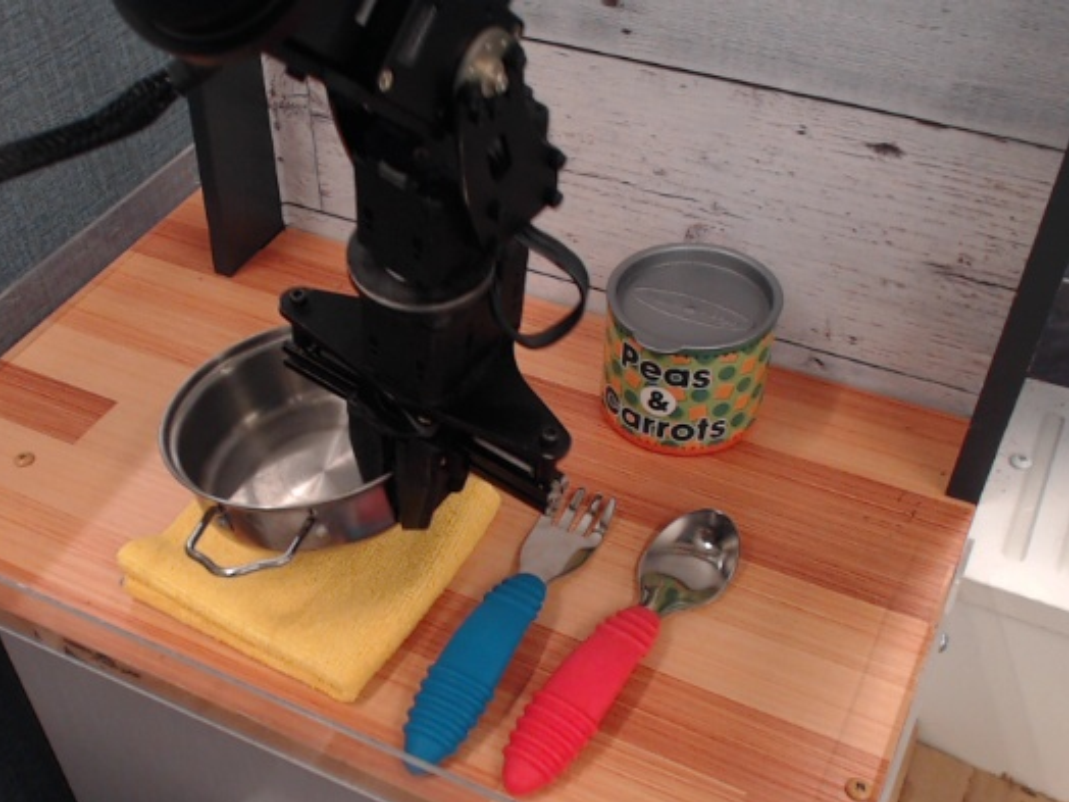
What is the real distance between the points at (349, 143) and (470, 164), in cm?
4.5
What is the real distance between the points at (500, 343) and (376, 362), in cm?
4.0
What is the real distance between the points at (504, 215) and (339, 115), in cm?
4.7
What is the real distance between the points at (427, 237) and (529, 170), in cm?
3.0
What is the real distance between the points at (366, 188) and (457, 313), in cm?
4.4
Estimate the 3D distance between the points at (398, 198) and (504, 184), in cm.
2.6
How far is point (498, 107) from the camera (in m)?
0.278
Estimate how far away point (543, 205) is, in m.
0.326
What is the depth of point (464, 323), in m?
0.345
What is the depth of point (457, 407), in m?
0.360
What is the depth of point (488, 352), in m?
0.372
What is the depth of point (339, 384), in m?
0.394
